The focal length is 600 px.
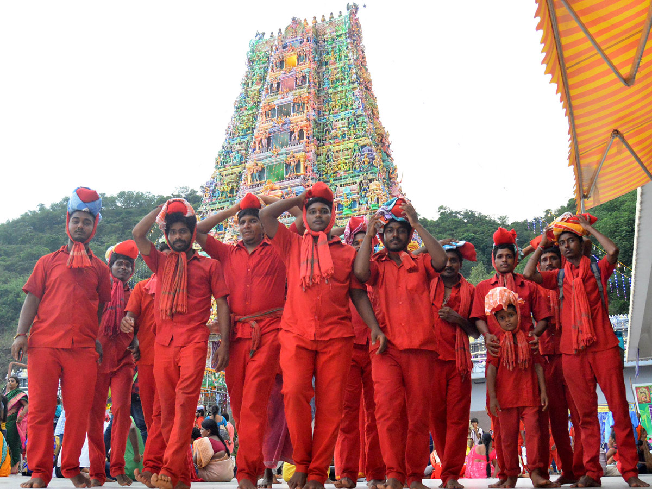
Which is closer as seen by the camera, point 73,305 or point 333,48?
point 73,305

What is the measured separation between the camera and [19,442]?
803 centimetres

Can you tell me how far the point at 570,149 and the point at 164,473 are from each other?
4558mm

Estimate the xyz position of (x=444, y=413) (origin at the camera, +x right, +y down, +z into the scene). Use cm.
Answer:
(93, 133, 468)

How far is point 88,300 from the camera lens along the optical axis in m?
4.72

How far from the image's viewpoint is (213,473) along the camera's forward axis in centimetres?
625

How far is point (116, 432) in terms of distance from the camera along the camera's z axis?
5.09 m

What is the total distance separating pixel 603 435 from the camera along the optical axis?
12.3m

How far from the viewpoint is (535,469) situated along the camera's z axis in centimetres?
440

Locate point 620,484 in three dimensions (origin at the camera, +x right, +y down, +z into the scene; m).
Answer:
(2.19, 1.79, 4.43)

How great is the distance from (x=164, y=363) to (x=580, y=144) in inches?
168

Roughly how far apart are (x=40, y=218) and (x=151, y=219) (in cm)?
4585

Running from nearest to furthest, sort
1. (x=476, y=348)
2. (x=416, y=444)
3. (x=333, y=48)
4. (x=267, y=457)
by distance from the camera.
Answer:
1. (x=416, y=444)
2. (x=267, y=457)
3. (x=476, y=348)
4. (x=333, y=48)

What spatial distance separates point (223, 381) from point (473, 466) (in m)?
12.4

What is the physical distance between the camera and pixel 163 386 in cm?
409

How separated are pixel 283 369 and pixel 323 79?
2407 centimetres

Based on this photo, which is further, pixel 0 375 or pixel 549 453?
pixel 0 375

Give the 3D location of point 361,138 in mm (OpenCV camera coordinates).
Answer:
(1410, -4272, 23938)

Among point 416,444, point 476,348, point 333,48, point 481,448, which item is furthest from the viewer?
point 333,48

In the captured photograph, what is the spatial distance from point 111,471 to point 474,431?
293 inches

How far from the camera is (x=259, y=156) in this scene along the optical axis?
24828 millimetres

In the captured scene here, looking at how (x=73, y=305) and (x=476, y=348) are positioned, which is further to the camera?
(x=476, y=348)

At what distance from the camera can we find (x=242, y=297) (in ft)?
14.2
